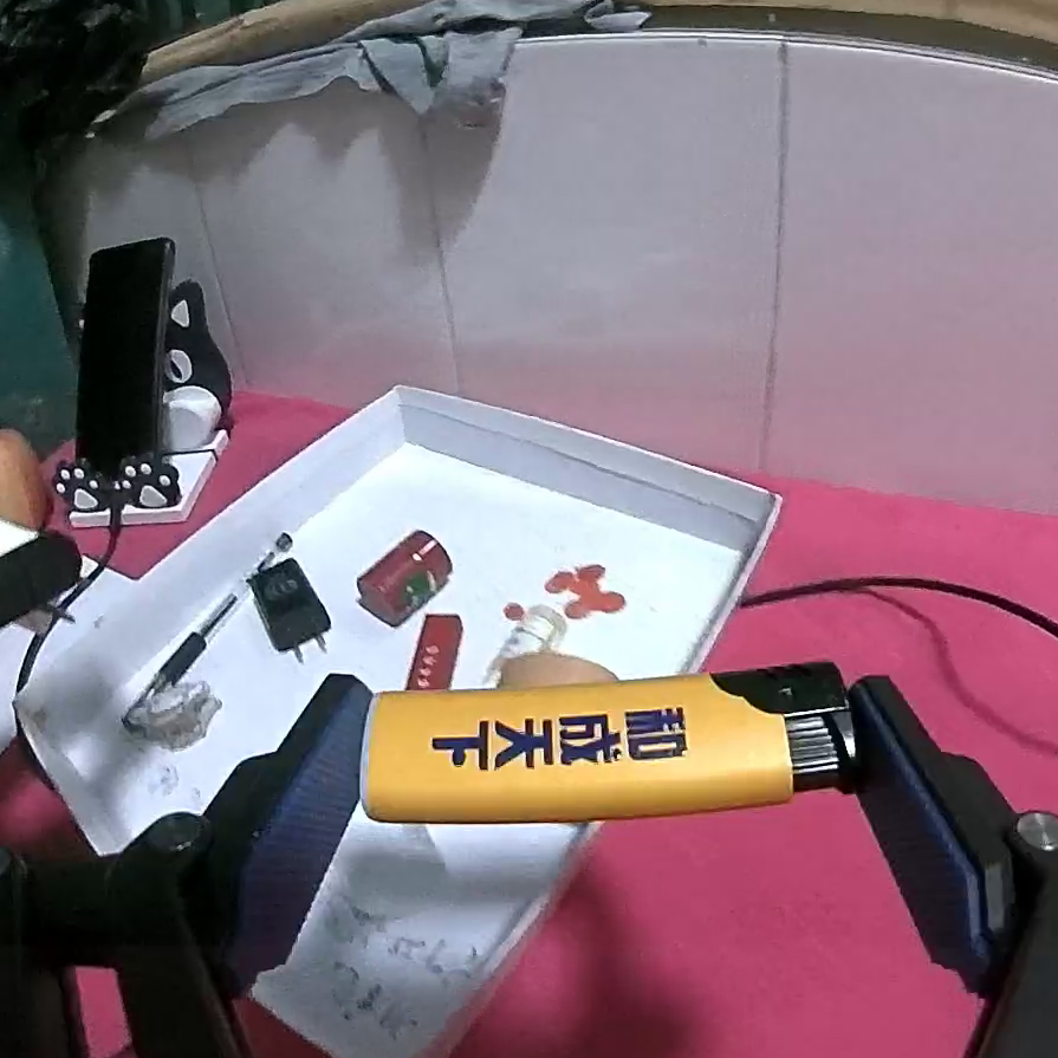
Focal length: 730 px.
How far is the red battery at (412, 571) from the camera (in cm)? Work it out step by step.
True size ≈ 4.7 cm
Opposite edges: (369, 610), (441, 547)
Apparent size = √((441 − 369)² + (610 − 547)²) = 96 px
Distance from the camera = focal length × true size / apparent size = 730 × 4.7 / 96 = 35.7 cm
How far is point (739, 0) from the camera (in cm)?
30.8
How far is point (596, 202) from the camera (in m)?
0.364
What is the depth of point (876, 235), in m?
0.331
